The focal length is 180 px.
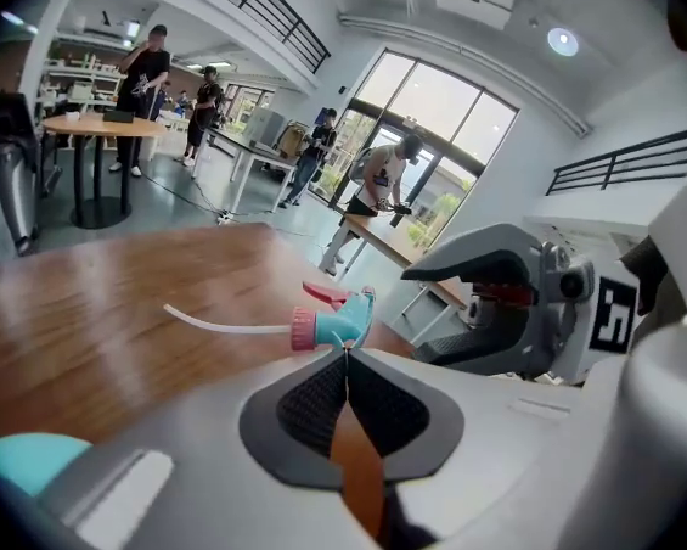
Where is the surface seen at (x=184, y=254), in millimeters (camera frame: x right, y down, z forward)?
(-304, -32, 286)

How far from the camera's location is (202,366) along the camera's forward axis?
0.19 meters

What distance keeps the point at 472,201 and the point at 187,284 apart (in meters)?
4.04

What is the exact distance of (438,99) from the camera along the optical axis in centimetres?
265.2

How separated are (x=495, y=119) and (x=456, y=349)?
5004 millimetres

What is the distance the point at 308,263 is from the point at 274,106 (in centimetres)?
594.1

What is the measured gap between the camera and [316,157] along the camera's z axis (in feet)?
10.67

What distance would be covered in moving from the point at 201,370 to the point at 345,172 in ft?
15.58

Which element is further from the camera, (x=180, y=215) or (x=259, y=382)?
(x=180, y=215)

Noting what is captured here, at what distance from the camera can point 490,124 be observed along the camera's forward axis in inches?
95.92

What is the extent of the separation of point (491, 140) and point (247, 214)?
4.73 m

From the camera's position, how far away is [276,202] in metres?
2.40

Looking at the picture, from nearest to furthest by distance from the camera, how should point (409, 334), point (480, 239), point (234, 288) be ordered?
1. point (480, 239)
2. point (234, 288)
3. point (409, 334)

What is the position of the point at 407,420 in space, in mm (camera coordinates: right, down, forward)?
(28, 65, 68)

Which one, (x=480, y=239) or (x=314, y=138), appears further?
(x=314, y=138)

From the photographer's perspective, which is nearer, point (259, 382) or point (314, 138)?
point (259, 382)

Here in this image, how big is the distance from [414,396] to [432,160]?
4.39m

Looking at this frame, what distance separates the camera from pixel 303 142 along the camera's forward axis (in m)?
3.61

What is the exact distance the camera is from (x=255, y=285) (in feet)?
1.13

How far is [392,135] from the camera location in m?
3.39

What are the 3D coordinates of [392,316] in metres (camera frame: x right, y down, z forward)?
(0.565, 0.496, 2.095)

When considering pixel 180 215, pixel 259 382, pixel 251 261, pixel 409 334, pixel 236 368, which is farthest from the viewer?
pixel 409 334

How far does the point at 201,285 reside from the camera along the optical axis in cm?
27.0
